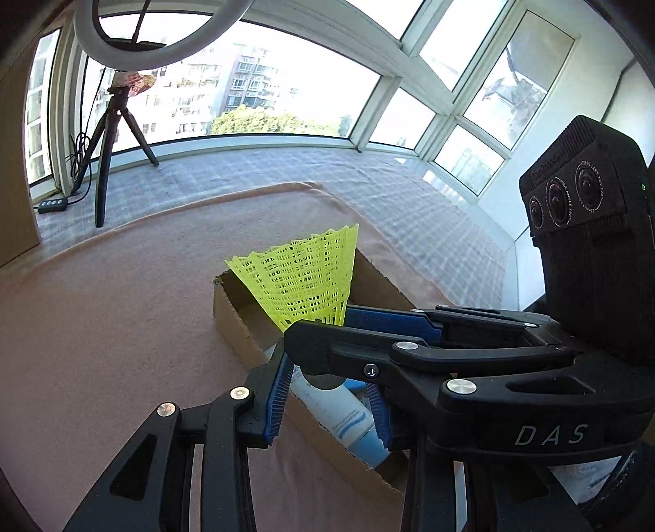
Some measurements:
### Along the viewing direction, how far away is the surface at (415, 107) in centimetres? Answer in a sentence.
The camera sees the surface at (415, 107) at a depth of 96.4 centimetres.

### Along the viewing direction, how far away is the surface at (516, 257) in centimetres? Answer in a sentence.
The camera sees the surface at (516, 257) at a depth of 94.2 centimetres.

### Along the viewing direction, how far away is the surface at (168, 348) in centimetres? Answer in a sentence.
The camera sees the surface at (168, 348) at a depth of 19.8 centimetres.

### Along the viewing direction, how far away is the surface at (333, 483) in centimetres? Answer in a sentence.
The camera sees the surface at (333, 483) at a depth of 17.3 centimetres.

